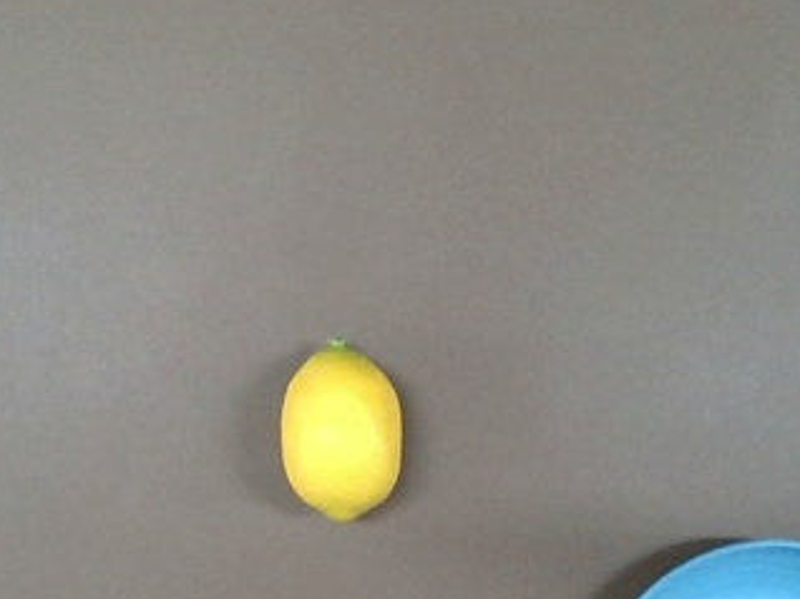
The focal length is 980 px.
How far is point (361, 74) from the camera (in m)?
0.53
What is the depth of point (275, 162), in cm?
53.4
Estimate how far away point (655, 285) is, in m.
0.54
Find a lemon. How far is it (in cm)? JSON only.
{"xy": [340, 408], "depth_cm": 48.0}
